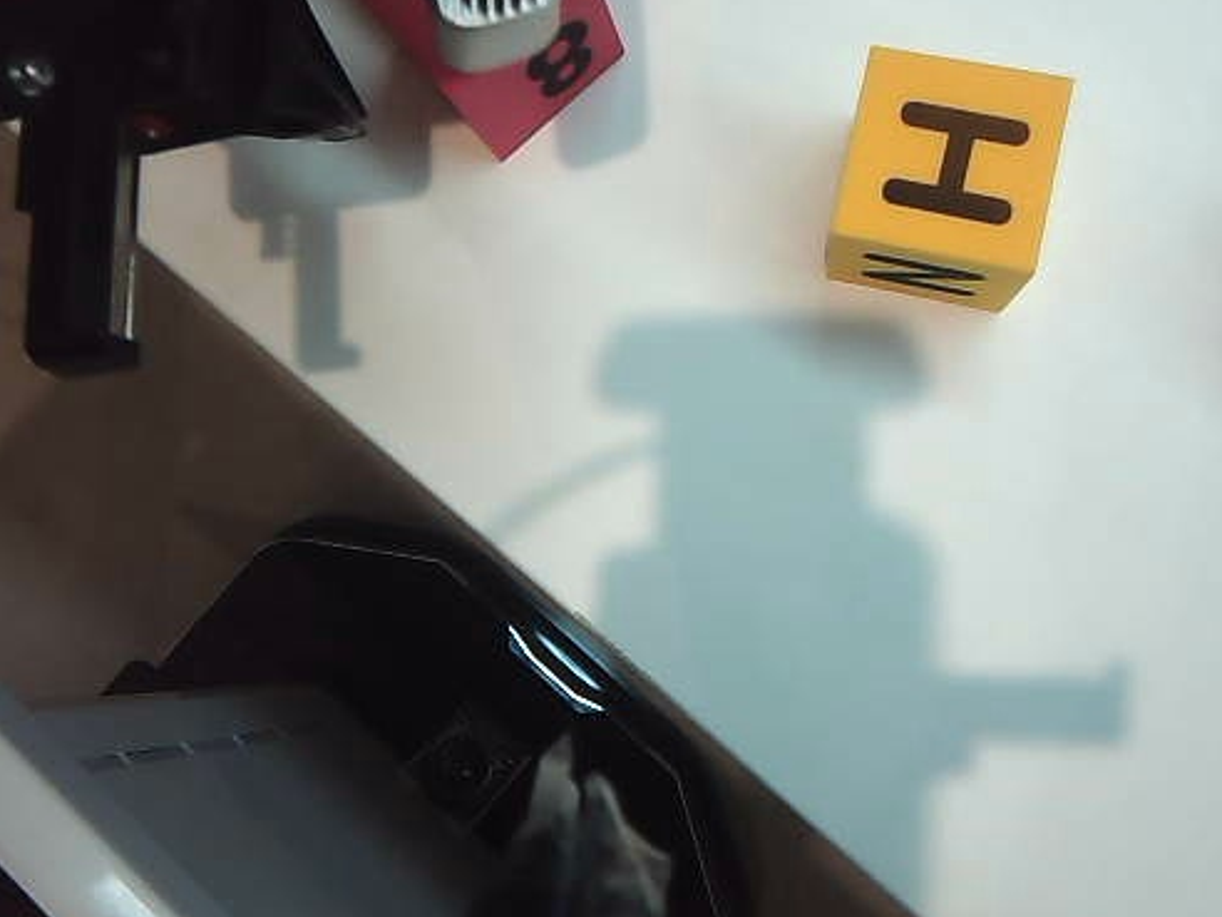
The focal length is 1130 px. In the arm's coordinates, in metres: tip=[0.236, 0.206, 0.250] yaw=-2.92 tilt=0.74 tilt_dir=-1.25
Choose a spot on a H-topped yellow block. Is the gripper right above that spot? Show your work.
H-topped yellow block: at (945, 197)
Going straight down, the gripper lands at: (733, 661)
Error right in the image ~ 0.053 m
Error up in the image ~ 0.113 m
Image right, in the arm's axes = (cos(yaw), sin(yaw)) = (cos(-2.92), sin(-2.92)) = (-0.976, -0.220)
Image up, in the arm's axes = (-sin(yaw), cos(yaw)) = (0.220, -0.976)
Move = error right * image right + error up * image up = 0.053 * (-0.976, -0.220) + 0.113 * (0.220, -0.976) = (-0.027, -0.122) m
Goal = tip + move = (0.236, 0.206) + (-0.027, -0.122) = (0.209, 0.084) m
Length of the move = sqrt((-0.027)**2 + (-0.122)**2) = 0.125 m
Lined up (within 0.02 m)? 0.125 >= 0.02, so no
